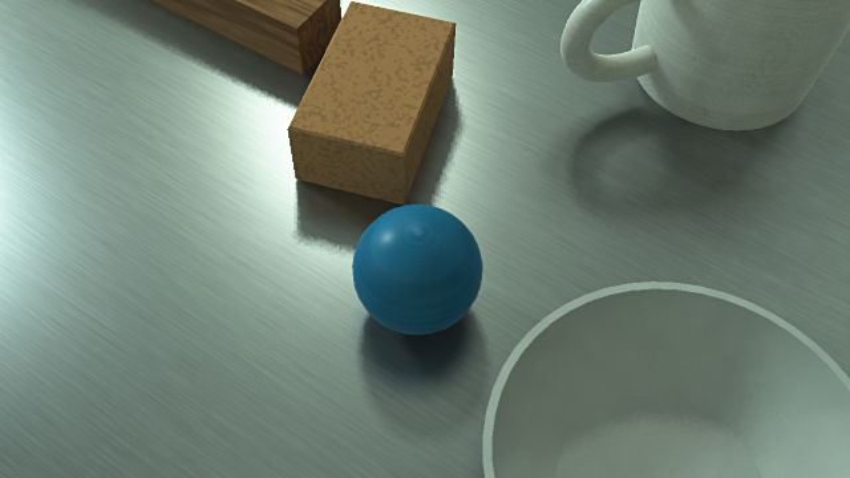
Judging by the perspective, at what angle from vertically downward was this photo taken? 34°.
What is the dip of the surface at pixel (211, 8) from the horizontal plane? 90°.
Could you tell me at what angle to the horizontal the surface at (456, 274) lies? 49°.
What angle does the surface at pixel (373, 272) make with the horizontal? 53°.
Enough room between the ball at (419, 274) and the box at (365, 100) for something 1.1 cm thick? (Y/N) Y.
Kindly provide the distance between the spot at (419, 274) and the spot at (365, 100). 7.5 cm.
